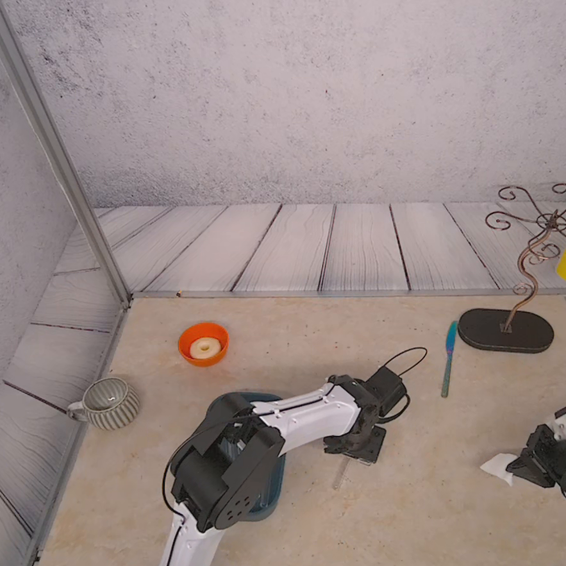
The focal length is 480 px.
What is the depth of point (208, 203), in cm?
107.9
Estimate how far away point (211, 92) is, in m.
0.902
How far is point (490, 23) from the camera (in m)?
0.816
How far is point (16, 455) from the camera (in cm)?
84.6
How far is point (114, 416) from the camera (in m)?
0.940
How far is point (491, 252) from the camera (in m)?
1.189
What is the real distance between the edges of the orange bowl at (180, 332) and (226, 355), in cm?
11.6
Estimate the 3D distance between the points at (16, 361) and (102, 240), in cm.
38.9
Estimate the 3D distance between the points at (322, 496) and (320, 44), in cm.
80.9
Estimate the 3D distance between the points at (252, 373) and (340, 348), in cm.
21.0
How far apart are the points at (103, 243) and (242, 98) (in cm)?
48.7
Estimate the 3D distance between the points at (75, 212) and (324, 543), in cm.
85.1
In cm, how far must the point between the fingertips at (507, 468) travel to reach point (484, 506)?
10.4
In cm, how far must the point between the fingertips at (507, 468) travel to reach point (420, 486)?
16.6
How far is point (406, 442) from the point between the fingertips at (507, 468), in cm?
20.7
